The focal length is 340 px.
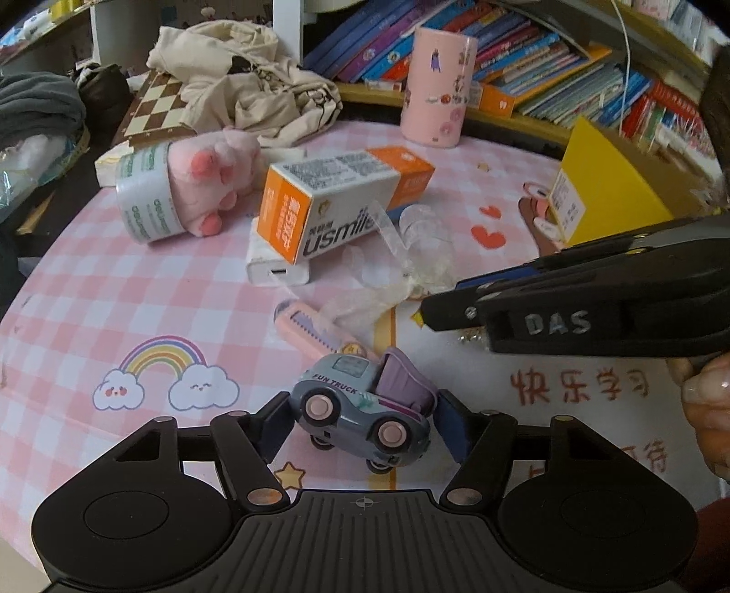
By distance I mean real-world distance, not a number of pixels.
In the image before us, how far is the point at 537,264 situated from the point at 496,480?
0.393 feet

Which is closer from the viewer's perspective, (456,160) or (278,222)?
(278,222)

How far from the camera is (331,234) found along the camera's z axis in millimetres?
218

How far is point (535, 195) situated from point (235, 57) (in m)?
0.412

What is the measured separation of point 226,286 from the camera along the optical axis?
0.766 ft

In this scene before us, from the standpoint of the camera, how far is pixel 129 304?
216 mm

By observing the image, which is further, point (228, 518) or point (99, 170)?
point (99, 170)

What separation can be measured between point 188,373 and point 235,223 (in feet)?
0.488

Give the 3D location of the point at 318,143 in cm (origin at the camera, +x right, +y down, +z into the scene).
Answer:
(-6.1, -21.9, 39.2)

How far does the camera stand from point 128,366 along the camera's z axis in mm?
184

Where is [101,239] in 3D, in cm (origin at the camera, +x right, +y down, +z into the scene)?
(-26.6, -7.6, 26.0)

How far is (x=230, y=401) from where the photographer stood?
18.0 cm

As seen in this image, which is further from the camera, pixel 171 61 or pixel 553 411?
pixel 171 61

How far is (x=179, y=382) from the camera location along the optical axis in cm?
18.3

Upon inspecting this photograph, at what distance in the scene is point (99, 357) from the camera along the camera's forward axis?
0.605 ft

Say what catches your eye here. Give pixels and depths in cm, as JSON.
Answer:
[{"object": "clip", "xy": [315, 326], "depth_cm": 19.9}, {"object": "charger", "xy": [274, 269], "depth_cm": 22.4}, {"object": "toy truck", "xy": [365, 413], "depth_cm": 12.2}, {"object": "box", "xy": [342, 205], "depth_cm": 20.2}]

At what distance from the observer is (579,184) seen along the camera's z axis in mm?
275

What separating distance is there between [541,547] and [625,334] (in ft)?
0.164
